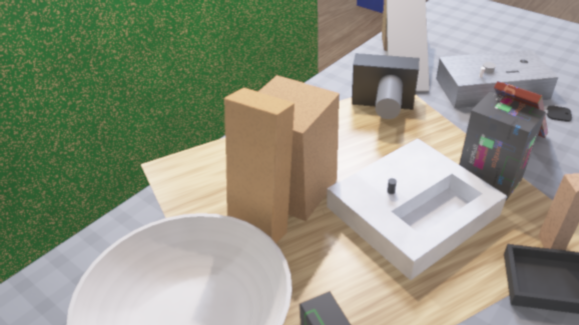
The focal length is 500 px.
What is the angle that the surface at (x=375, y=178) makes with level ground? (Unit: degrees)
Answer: 0
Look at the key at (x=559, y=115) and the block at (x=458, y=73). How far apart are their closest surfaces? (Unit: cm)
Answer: 1
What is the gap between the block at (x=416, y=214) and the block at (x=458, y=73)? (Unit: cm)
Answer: 11
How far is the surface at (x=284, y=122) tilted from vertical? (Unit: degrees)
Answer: 0
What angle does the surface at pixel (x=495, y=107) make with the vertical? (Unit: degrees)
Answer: 90
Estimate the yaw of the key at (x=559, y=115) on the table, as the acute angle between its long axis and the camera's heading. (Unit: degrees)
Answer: 70
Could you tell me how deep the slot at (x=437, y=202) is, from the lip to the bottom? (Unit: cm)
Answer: 2
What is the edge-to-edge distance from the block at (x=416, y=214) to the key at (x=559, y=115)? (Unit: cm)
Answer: 16
